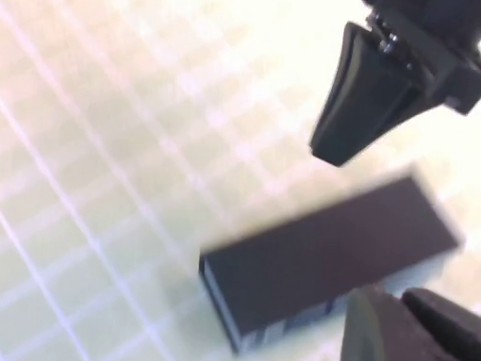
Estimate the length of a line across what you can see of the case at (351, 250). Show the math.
Actual span ≈ 16.2 cm
Opposite edges: (214, 306), (441, 215)
Span in the image = √((441 - 214)² + (306 - 215)²) = 245 px
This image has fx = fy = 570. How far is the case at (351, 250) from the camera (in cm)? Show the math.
Distance = focal length × actual span / span in the image = 570 × 16.2 / 245 = 37.7 cm
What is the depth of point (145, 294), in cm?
40.3
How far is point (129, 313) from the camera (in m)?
0.397
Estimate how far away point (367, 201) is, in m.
0.386
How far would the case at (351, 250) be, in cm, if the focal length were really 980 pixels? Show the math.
Distance = focal length × actual span / span in the image = 980 × 16.2 / 245 = 64.8 cm
